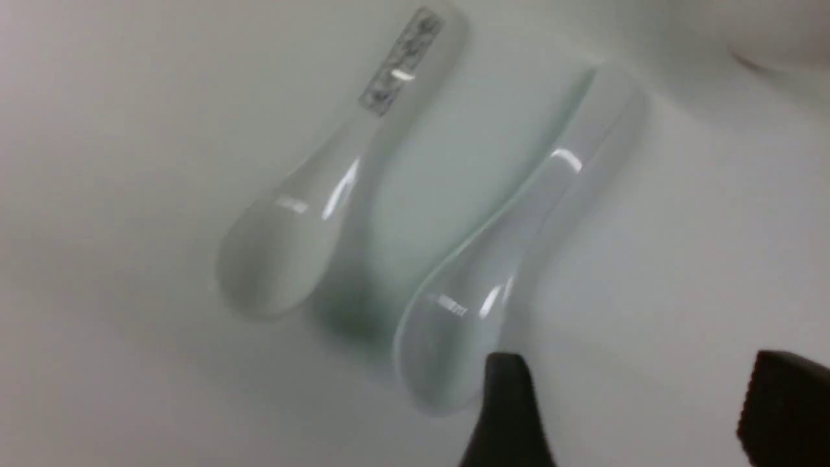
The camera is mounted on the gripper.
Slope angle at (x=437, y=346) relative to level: 1 degree
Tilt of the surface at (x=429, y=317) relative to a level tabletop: 0 degrees
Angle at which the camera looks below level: 84 degrees
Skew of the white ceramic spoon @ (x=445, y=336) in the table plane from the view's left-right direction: 61 degrees
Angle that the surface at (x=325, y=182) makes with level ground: 1 degree
